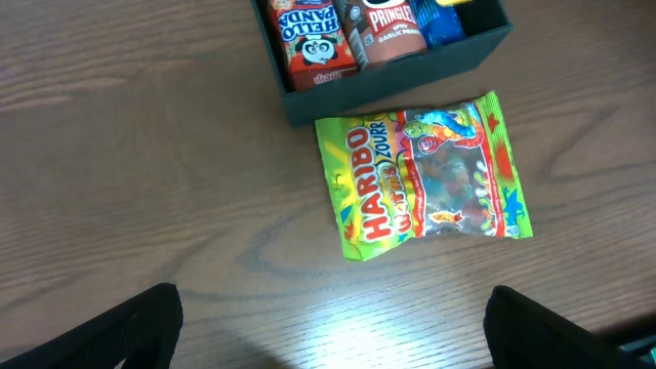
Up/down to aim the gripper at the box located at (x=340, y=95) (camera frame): up
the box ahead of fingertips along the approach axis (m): 0.22
